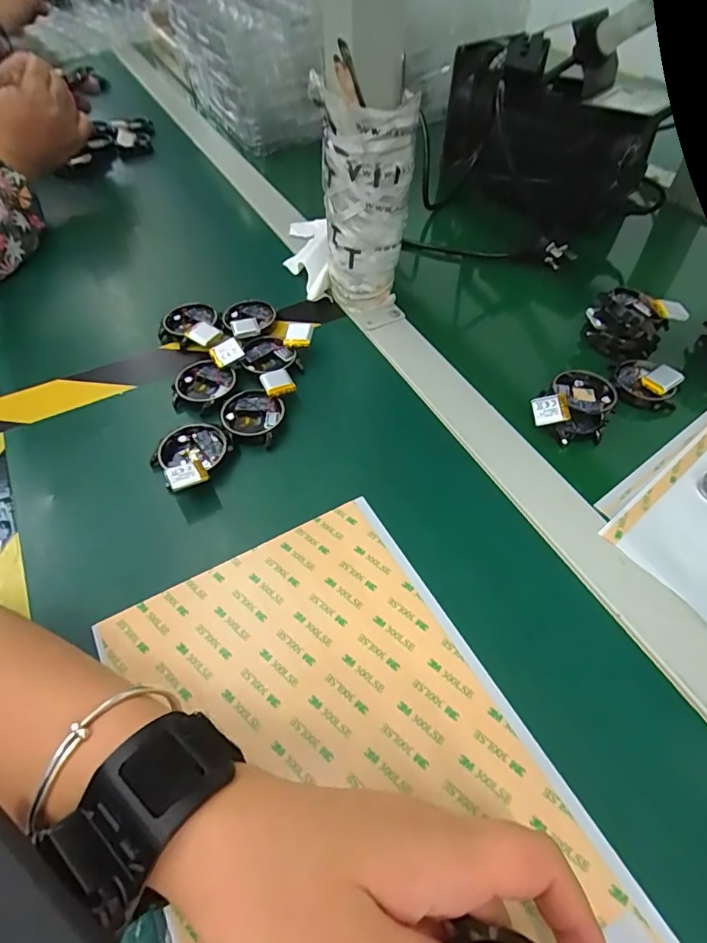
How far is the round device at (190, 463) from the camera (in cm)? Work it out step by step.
Endpoints: (165, 484), (229, 438)
Real size ~ 5.2 cm
Apparent size = sqrt((229 - 165)**2 + (484 - 438)**2) = 79 px
Focal length ~ 490 px
Depth = focal length * real size / apparent size = 490 * 5.2 / 79 = 32.3 cm
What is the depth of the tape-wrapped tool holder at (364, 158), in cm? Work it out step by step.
Endpoints: (341, 38), (372, 311)
Real size ~ 21.1 cm
Apparent size = sqrt((372 - 341)**2 + (311 - 38)**2) = 275 px
Depth = focal length * real size / apparent size = 490 * 21.1 / 275 = 37.6 cm
